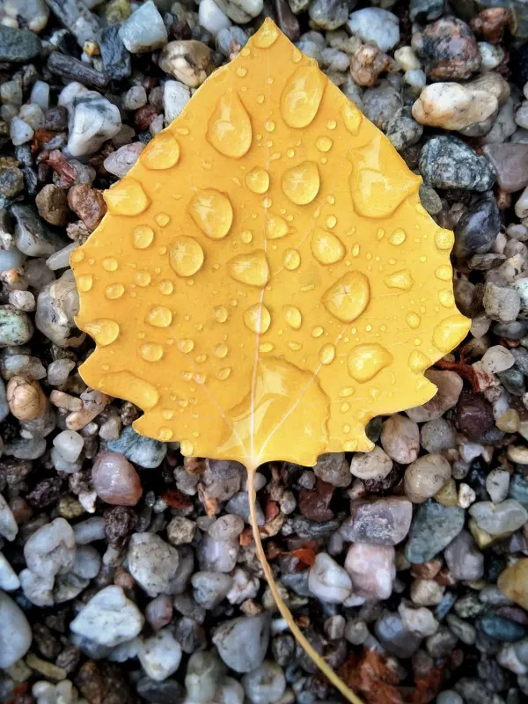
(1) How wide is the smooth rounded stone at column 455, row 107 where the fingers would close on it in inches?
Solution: 0.3 inches
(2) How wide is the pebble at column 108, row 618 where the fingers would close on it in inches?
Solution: 0.4 inches
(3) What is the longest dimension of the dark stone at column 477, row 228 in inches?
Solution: 0.4 inches
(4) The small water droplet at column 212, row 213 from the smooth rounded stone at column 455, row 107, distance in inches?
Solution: 1.8 inches
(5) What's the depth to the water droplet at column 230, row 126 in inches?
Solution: 4.2 inches
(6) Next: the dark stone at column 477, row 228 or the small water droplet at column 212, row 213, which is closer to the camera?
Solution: the small water droplet
